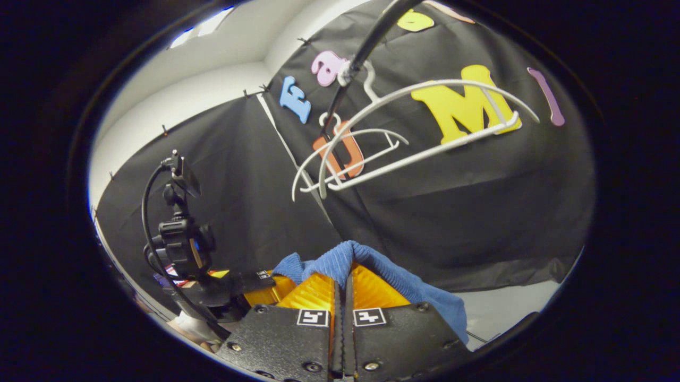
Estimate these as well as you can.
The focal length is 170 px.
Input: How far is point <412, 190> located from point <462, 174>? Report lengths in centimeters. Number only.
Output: 20.5
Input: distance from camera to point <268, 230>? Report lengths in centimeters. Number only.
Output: 102.2
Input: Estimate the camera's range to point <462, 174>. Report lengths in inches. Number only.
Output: 18.5
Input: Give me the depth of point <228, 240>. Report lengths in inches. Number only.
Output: 33.9
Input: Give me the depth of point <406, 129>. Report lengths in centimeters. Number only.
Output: 52.1
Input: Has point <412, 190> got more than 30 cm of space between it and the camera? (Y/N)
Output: Y
